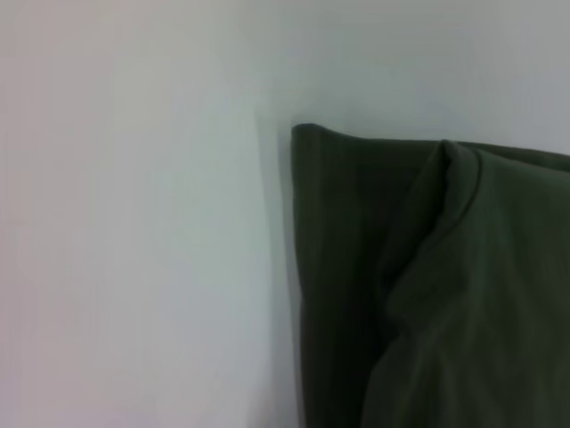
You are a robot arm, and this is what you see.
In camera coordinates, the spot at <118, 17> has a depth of 18.6 centimeters.
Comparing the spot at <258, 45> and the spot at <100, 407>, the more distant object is the spot at <258, 45>.
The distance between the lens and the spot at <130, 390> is 16.7 centimeters.
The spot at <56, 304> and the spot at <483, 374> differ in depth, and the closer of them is the spot at <56, 304>.
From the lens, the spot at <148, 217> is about 17.9 centimeters away.
